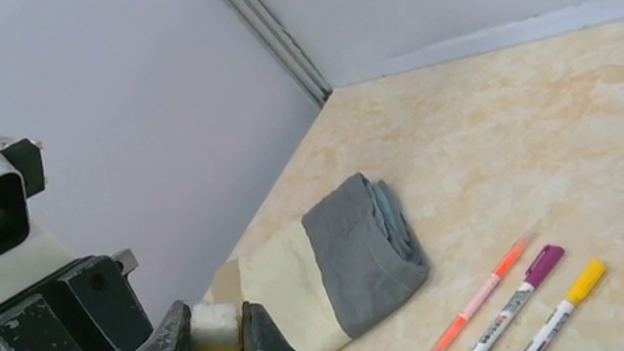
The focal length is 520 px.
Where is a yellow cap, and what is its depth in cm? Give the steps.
Pixel: (595, 269)
Edge pixels: (571, 302), (600, 261)
Span in the image = √((600 - 571)² + (302 - 261)²) = 50 px
Actual span ≈ 4.0 cm
Depth = focal length · actual span / span in the image = 520 · 4.0 / 50 = 41.6 cm
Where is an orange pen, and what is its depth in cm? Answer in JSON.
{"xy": [519, 247], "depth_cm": 46.3}
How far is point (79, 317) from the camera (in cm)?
19.7
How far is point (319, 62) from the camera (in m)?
0.93
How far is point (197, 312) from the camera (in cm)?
12.8
